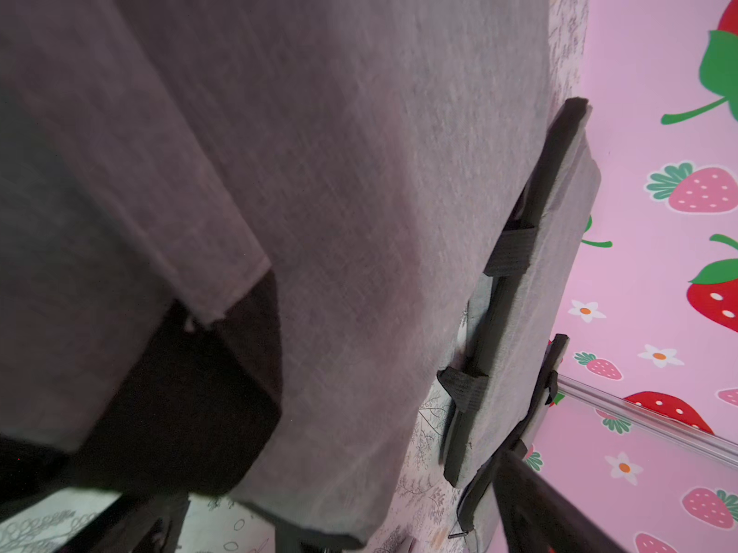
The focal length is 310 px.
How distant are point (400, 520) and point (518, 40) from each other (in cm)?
37.4

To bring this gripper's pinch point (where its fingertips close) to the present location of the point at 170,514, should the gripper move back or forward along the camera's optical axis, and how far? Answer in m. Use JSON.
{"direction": "back", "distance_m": 0.018}

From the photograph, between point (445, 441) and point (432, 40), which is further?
point (445, 441)

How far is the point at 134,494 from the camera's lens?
6.3 centimetres

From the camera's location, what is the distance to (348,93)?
85mm

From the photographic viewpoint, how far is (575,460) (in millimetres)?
753

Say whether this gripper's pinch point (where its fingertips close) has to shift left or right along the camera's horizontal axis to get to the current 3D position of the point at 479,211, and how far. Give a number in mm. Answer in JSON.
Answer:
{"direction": "right", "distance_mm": 67}

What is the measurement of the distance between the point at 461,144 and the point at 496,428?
36.1 centimetres

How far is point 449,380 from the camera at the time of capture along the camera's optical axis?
295mm

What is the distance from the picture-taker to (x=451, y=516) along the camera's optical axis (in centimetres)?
48.0

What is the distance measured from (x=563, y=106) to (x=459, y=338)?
0.22m

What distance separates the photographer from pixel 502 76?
153mm

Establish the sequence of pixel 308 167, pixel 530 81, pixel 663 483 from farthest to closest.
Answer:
pixel 663 483, pixel 530 81, pixel 308 167

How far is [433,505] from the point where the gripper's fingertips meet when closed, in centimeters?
37.5

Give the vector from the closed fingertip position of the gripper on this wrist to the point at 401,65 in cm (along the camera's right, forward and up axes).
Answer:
(1.7, 0.5, 11.4)

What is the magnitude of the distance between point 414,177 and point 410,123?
17 millimetres

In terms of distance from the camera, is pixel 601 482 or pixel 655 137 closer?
pixel 655 137

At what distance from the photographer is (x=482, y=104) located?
0.14m

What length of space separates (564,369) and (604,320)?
0.724 ft

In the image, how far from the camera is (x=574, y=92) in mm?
405

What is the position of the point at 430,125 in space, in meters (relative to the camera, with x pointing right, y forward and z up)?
(0.022, 0.117, 0.052)

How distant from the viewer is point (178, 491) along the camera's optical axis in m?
0.07

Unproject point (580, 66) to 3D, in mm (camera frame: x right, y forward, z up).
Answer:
(248, 393, 232)

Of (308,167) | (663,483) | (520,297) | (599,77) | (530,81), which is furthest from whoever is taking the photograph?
(663,483)

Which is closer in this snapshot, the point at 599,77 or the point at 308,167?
the point at 308,167

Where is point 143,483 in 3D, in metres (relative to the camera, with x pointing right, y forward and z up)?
(-0.048, 0.061, -0.042)

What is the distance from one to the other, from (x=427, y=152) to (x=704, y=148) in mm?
502
